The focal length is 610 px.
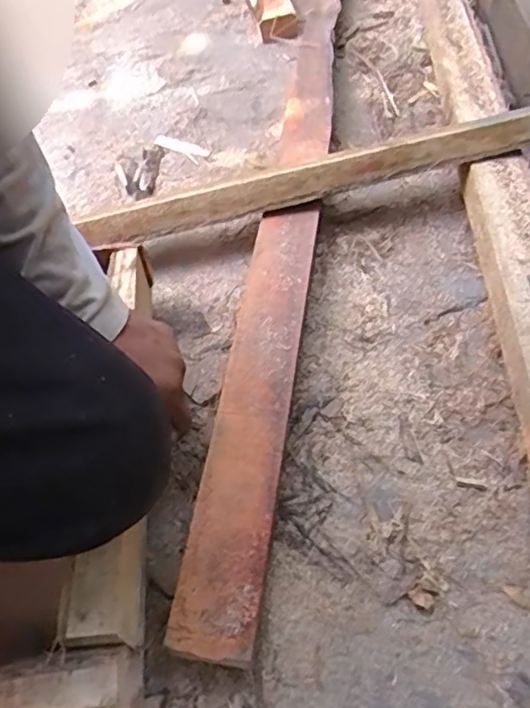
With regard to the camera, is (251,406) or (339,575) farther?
(251,406)

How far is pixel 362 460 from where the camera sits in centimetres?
52.5

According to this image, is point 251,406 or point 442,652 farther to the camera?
point 251,406

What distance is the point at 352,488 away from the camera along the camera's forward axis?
1.677 feet

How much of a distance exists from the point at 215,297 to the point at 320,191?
15.7 cm

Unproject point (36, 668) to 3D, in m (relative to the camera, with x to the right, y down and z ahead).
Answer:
(-0.134, 0.184, 0.350)

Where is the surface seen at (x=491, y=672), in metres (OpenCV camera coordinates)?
(0.158, 0.221, 0.418)

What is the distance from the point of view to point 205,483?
0.474 meters

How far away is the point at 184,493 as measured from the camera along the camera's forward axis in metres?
0.519

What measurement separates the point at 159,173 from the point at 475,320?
0.445 m

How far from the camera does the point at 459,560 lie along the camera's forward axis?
18.33 inches

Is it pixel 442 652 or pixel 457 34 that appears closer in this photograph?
pixel 442 652

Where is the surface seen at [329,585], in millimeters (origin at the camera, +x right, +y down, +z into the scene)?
(49, 178, 463)

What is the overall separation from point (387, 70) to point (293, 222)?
38.4 centimetres

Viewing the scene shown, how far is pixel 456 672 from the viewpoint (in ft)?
1.385

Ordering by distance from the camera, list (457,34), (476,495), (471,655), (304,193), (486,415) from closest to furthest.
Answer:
(471,655), (476,495), (486,415), (304,193), (457,34)

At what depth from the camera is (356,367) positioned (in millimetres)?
586

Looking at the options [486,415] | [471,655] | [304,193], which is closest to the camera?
[471,655]

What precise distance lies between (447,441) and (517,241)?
8.21 inches

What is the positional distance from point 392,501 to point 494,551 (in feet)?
0.276

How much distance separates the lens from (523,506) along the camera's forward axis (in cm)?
48.3

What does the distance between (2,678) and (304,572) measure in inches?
8.74

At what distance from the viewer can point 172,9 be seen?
3.480ft
